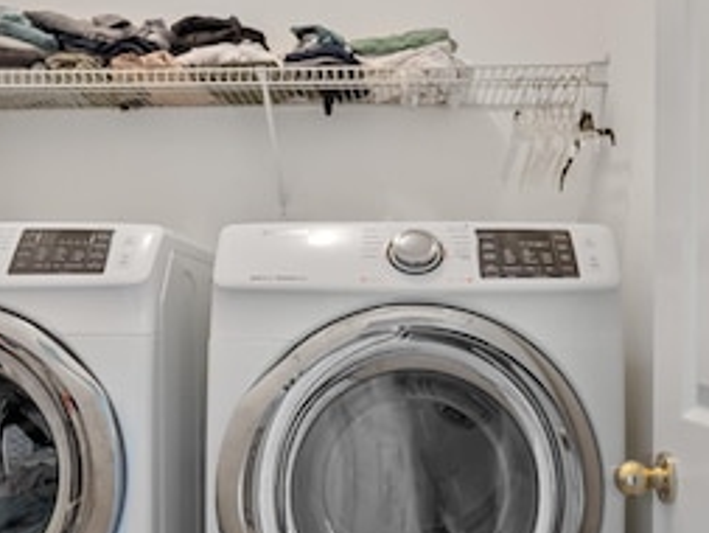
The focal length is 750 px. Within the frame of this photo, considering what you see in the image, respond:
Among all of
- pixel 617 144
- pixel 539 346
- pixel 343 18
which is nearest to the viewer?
pixel 539 346

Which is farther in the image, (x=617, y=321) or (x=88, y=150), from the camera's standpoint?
(x=88, y=150)

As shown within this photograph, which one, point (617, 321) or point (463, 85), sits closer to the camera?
point (617, 321)

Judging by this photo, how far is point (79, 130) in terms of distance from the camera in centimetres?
211

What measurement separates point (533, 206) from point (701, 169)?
1158 millimetres

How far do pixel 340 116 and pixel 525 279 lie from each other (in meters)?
0.96

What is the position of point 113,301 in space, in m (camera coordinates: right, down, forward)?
(-0.39, 0.06, 1.25)

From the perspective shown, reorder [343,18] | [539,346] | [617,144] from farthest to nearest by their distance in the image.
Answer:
1. [343,18]
2. [617,144]
3. [539,346]

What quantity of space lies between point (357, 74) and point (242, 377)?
0.86 metres

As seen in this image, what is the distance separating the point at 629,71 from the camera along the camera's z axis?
5.40 ft

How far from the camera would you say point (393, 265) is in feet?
4.10

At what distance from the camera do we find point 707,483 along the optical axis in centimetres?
76

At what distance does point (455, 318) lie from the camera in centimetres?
121

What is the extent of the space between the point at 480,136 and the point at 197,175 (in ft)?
2.49

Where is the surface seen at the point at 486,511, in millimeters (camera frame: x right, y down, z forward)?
(228, 424, 1248)

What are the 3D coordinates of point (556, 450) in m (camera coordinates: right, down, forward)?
(0.33, 0.30, 1.17)

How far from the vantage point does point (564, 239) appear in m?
1.27

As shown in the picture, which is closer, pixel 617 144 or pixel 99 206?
pixel 617 144

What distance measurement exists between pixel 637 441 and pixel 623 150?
24.7 inches

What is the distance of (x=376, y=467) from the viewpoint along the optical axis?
4.20ft

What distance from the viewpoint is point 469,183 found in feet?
6.56

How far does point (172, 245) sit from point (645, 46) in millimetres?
1004

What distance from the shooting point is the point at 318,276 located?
1246mm
